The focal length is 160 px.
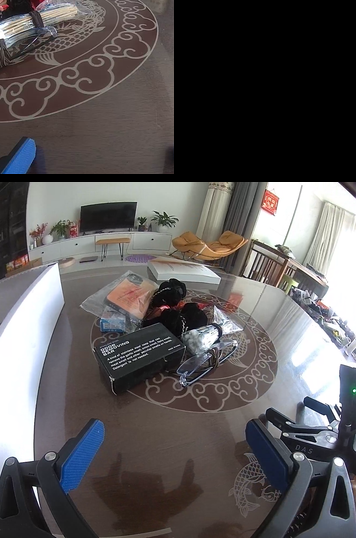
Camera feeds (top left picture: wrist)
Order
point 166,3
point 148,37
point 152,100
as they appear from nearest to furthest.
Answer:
1. point 152,100
2. point 148,37
3. point 166,3

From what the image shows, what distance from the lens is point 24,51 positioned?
0.18 meters

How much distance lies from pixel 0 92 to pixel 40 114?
56 millimetres

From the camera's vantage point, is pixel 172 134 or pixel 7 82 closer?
pixel 172 134

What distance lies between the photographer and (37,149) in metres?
0.12

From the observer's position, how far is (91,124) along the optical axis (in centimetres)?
12.5

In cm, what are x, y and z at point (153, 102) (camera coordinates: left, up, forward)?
(-5.6, -1.3, 13.1)

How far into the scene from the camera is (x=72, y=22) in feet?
0.71

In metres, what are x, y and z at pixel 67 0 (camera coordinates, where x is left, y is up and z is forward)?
(0.030, 0.124, 0.213)

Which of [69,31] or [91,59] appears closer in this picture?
[91,59]

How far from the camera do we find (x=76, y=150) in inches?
4.44

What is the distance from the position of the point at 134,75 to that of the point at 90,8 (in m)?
0.15

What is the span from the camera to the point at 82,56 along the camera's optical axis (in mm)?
172

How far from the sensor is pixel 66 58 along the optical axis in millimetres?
171

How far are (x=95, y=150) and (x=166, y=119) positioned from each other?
62mm

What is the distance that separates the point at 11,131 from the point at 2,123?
1.4 centimetres

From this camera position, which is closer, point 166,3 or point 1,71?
point 1,71

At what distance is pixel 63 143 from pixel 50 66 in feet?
0.27

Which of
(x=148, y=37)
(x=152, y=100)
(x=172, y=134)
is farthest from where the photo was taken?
(x=148, y=37)

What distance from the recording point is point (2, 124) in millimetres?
130

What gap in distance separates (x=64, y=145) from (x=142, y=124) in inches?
2.43

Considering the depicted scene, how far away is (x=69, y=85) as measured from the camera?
0.15m

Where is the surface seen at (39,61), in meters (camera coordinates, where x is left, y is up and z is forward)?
(0.053, 0.027, 0.173)
